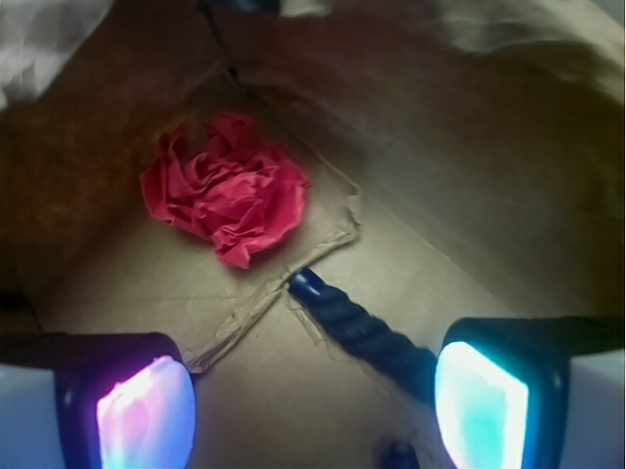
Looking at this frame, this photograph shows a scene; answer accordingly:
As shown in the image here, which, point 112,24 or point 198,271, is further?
point 198,271

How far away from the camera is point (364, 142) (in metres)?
0.150

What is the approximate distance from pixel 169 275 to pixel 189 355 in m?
0.037

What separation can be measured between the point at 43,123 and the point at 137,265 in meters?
0.070

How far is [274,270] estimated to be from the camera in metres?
0.142

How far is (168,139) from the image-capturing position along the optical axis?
12.0 cm

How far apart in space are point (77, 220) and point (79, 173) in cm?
2.3

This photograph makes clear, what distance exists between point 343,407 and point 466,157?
113mm

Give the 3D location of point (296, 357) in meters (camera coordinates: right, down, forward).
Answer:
(0.000, 0.050, 0.135)

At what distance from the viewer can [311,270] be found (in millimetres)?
136

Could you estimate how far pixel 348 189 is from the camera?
0.144 m

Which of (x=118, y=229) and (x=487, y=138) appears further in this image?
(x=118, y=229)

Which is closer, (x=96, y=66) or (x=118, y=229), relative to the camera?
(x=96, y=66)

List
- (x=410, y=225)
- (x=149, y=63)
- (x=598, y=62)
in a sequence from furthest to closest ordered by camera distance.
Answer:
(x=410, y=225)
(x=149, y=63)
(x=598, y=62)

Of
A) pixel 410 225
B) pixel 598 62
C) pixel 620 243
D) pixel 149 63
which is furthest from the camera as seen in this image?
pixel 410 225

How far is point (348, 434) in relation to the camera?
0.127 meters

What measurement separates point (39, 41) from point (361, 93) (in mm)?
109

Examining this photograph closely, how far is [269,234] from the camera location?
11.9cm

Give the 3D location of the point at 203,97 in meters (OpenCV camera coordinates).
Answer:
(-0.046, -0.069, 0.155)

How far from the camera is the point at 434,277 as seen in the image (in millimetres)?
140

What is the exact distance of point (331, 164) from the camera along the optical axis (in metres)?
0.152

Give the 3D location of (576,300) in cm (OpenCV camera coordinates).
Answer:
(11.9, 2.6, 12.8)

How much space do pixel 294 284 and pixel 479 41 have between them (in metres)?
0.100
